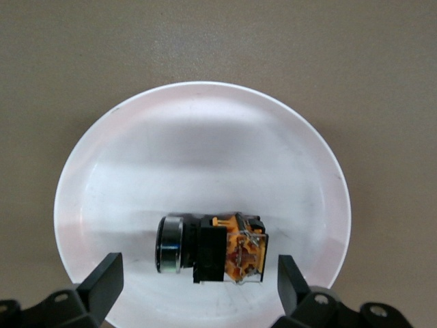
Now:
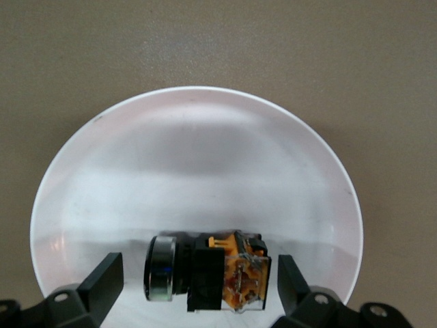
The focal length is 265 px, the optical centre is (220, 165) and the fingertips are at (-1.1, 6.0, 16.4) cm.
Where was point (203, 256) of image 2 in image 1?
[207, 233]
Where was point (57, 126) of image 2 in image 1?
[76, 117]
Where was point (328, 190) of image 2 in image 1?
[321, 176]
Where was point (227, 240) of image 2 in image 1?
[229, 220]
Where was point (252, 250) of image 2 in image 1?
[251, 229]
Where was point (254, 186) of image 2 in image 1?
[254, 172]
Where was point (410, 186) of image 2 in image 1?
[394, 173]
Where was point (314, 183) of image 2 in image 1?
[308, 170]
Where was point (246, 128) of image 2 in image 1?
[246, 120]
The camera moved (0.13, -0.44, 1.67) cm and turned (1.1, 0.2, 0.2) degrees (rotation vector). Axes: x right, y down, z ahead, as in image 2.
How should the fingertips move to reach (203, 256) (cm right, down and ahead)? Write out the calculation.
Same point in image 1: (207, 233)
Lens distortion: small
Corrected for the turn = (207, 233) rotated by (-1.1, -0.2, -0.2) degrees = (206, 239)
Shift in y = 239 − 256 = -17 px
Pixels from centre = 239 − 165 = 74 px
Depth = (focal length × move down − pixels from centre × move ahead) / shift = (265 × (-0.44) − 74 × 1.67) / (-17) = (-116.6 − 123.58) / (-17) = -240.18 / (-17) = 14.1 cm
Right of the camera = (x − centre x) × depth / focal length = (203 − 220) × 14.1 / 265 = -0.9 cm
Down from the camera = (y − centre y) × depth / focal length = (256 − 165) × 14.1 / 265 = 4.8 cm
From the fingertips = (right, down, depth) − fingertips = (-0.9, 4.8, 14.1) − (-1.1, 6.0, 16.4) = (0.2, -1.2, -2.3) cm
Between the fingers? maybe
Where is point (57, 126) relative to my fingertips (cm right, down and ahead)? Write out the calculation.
Same point in image 1: (76, 117)
Lens distortion: small, but the shift is too small to rely on once the turn is undone
Depth by eye ≈ 15.1 cm
Right of the camera = (x − centre x) × depth / focal length = (57 − 220) × 15.1 / 265 = -9.3 cm
Down from the camera = (y − centre y) × depth / focal length = (126 − 165) × 15.1 / 265 = -2.2 cm
From the fingertips = (right, down, depth) − fingertips = (-9.3, -2.2, 15.1) − (-1.1, 6.0, 16.4) = (-8.2, -8.2, -1.3) cm
Between the fingers? no
